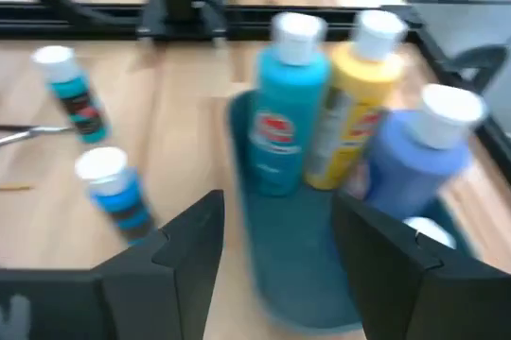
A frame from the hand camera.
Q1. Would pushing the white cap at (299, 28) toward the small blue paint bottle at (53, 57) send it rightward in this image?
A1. No.

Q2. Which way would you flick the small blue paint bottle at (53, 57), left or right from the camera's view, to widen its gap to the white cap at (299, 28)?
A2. Left.

